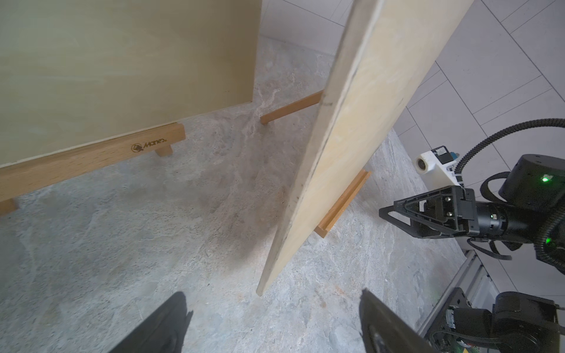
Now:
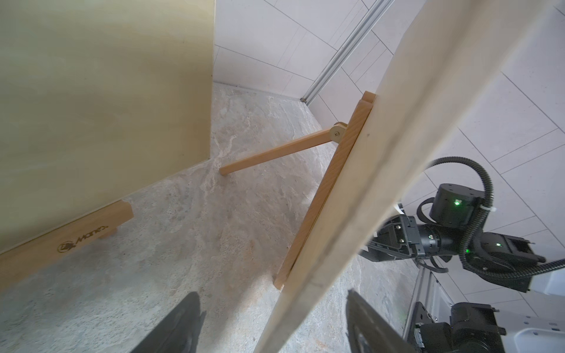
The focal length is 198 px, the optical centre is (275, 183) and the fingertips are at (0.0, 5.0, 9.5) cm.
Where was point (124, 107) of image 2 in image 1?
[181, 31]
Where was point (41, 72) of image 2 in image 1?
out of view
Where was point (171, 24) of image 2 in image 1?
out of view
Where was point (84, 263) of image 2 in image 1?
[148, 172]
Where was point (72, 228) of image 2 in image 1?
[142, 135]
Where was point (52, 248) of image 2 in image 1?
[128, 146]
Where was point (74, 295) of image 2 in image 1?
[141, 193]
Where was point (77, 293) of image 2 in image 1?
[143, 192]
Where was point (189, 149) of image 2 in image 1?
[234, 87]
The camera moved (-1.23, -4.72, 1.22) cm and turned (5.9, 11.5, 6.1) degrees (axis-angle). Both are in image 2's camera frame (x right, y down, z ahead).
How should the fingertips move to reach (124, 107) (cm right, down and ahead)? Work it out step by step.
Match in image 1: (181, 31)
Lens distortion: small, but non-square pixels can throw off triangulation
Depth by eye ≈ 17.5 cm
Right of the camera ≈ -13.4 cm
Down from the camera ≈ -6.3 cm
From the fingertips = (right, down, depth) − fingertips = (-13.4, -6.3, 17.5) − (0.0, 5.0, 9.5) = (-13.4, -11.3, 8.0) cm
Would closing now pinch that exact spot? no
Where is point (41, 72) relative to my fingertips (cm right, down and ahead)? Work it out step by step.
Match in image 1: out of view, so can't triangulate
Depth by eye ≈ 12.7 cm
Right of the camera ≈ -15.0 cm
Down from the camera ≈ -6.7 cm
From the fingertips = (right, down, depth) − fingertips = (-15.0, -6.7, 12.7) − (0.0, 5.0, 9.5) = (-15.0, -11.7, 3.2) cm
Would closing now pinch that exact spot? no
